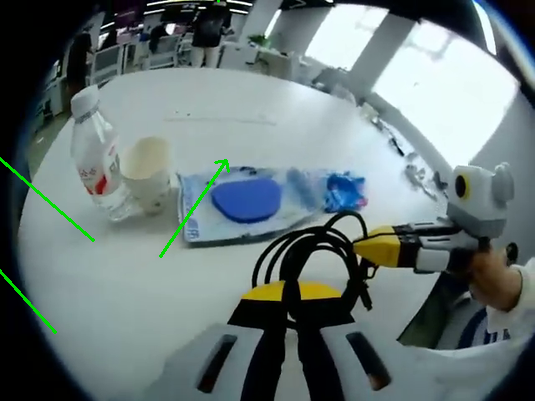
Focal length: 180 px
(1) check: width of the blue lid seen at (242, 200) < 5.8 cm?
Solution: no
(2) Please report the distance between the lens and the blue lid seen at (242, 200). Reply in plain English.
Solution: I'd say 25.3 cm.
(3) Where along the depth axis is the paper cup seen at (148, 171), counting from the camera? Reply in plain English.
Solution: Roughly 14.8 cm.
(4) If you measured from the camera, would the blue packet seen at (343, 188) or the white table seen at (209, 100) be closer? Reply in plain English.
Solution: The blue packet sits closer.
